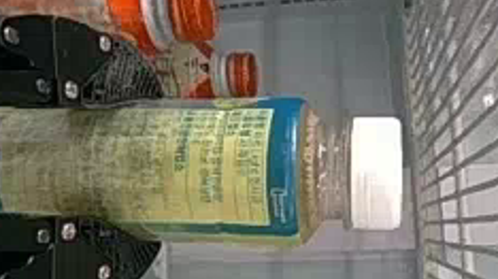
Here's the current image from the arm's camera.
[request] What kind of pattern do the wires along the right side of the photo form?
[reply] A grid of bars
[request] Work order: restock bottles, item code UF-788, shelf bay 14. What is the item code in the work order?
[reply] The item code is UF-788.
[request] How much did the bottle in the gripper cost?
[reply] The photo doesn't show the price, so I can't tell.
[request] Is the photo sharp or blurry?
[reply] Blurry and low-resolution
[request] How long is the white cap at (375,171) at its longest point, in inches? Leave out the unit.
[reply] 1.5
